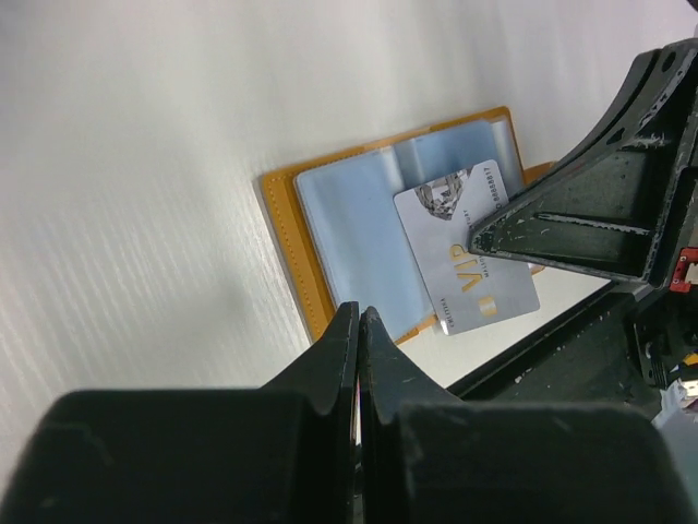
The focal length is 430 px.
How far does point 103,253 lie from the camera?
0.16 meters

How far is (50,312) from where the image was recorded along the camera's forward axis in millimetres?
152

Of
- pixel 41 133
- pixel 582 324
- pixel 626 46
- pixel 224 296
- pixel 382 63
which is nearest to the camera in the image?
pixel 41 133

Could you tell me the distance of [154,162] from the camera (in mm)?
168

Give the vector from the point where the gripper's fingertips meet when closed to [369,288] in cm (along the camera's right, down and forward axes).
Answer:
(0.6, -0.7, 5.7)

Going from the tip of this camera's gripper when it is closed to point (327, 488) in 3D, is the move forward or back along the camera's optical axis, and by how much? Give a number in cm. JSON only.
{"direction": "back", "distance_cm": 9.3}

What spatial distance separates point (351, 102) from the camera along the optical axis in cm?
21.2

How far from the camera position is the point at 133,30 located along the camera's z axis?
0.16 metres

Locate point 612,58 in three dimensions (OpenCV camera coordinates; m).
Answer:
(0.201, -0.160, 0.329)

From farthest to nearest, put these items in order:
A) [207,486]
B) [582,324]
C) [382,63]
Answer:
[582,324] > [382,63] > [207,486]

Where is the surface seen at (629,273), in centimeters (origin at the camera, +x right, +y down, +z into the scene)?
(12.5, 0.5, 19.2)

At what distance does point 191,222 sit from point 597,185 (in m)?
0.18

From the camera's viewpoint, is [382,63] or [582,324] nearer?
[382,63]

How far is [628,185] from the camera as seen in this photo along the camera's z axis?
0.19 meters

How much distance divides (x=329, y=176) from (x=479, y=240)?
0.268 ft

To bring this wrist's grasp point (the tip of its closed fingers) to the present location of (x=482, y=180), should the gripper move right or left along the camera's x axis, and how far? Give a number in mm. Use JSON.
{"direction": "right", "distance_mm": 65}

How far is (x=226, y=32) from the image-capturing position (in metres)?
0.18

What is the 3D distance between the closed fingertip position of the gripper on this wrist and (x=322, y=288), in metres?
0.05

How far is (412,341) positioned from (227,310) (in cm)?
10.4

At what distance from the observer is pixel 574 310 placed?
12.32 inches

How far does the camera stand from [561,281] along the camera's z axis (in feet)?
1.00

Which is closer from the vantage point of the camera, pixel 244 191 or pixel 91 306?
pixel 91 306

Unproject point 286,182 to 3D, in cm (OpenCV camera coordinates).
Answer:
(-3.1, -3.6, 19.2)

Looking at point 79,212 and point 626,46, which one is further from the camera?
point 626,46

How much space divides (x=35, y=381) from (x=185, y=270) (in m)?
0.06

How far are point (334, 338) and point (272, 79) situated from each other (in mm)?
135

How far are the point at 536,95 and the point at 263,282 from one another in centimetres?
22.2
